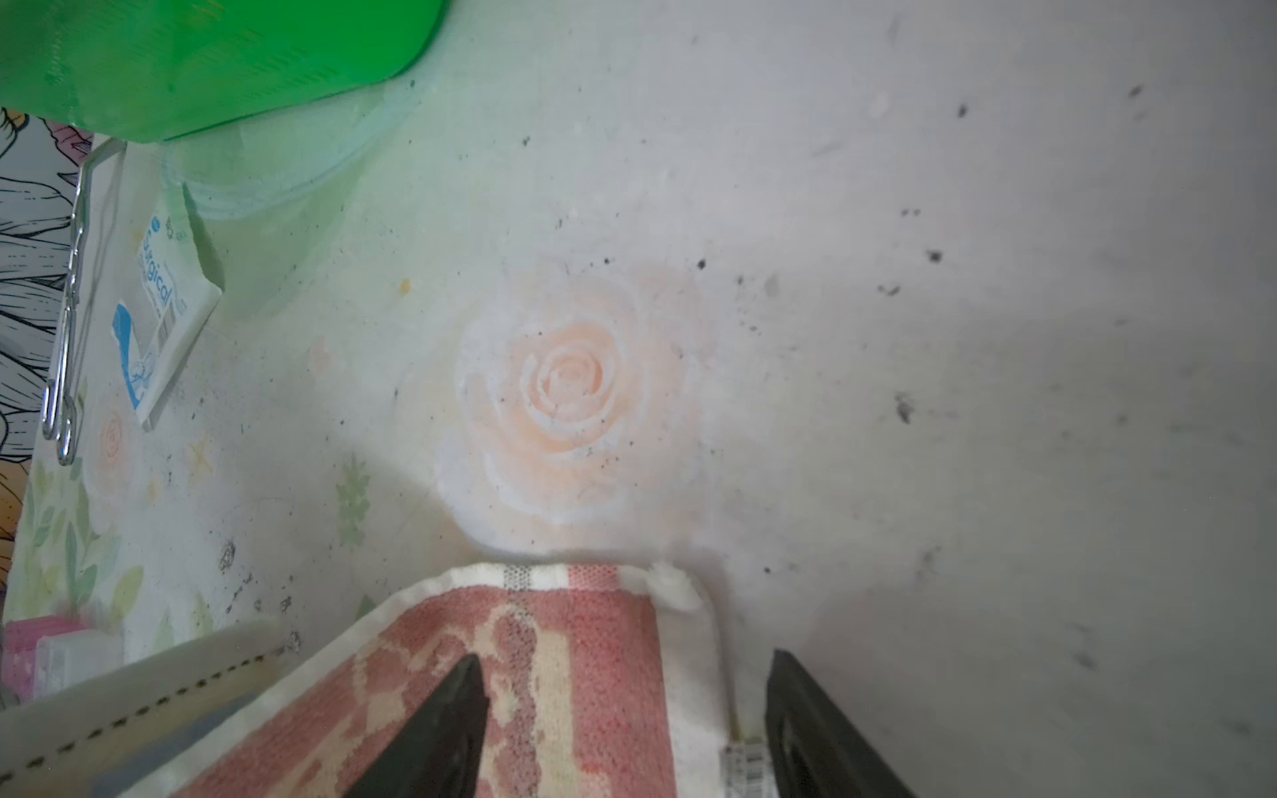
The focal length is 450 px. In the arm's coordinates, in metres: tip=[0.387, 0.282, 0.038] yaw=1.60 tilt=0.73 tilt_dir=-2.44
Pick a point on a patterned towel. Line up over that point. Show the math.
Patterned towel: at (592, 641)
Going straight down, the gripper lands at: (667, 638)
Gap right in the picture ≈ -0.021 m
Gap up in the picture ≈ -0.003 m
Picture right, in the arm's axes = (cos(yaw), sin(yaw)) = (cos(1.60), sin(1.60)) = (-0.029, 1.000)
Picture up, in the arm's axes = (-sin(yaw), cos(yaw)) = (-1.000, -0.029)
Move = gap right × picture right + gap up × picture up = -0.021 × (-0.029, 1.000) + (-0.003) × (-1.000, -0.029) = (0.004, -0.021) m
New position = tip + move = (0.387, 0.282) + (0.004, -0.021) = (0.391, 0.261) m
Length of the move = √(0.004² + (-0.021)²) = 0.021 m
Lined up before moving (within 0.02 m)? 0.021 ≥ 0.02, so no
